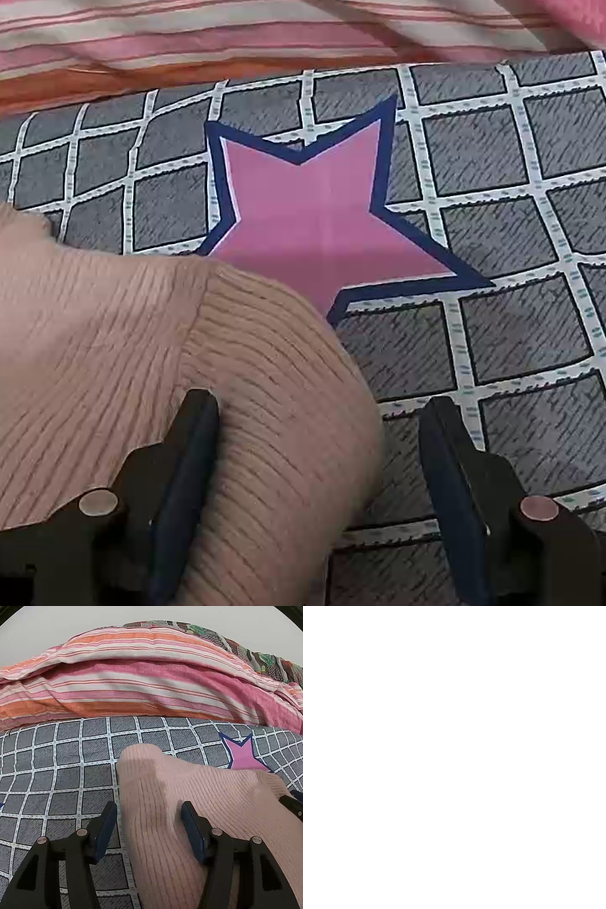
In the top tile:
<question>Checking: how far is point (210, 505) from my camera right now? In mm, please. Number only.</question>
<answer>101</answer>
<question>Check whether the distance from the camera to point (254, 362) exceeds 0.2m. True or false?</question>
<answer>false</answer>
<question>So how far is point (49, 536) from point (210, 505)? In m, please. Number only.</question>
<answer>0.04</answer>
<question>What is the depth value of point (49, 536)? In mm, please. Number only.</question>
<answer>71</answer>
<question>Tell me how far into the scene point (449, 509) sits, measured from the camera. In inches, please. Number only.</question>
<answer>3</answer>
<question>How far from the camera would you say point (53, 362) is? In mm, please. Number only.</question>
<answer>154</answer>
